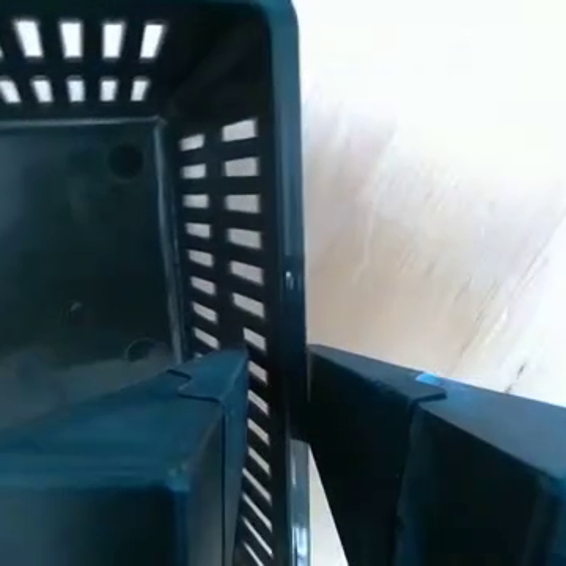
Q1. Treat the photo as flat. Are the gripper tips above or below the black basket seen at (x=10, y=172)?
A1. The gripper tips appear below the black basket seen at (x=10, y=172) in the photo.

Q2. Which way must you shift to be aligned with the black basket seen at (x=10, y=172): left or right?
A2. Left, I think.

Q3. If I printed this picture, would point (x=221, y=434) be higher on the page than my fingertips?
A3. No.

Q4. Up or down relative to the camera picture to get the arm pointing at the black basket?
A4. Up in the wrist-cam view.

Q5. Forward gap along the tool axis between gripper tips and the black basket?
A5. Looks like 39 millimetres.

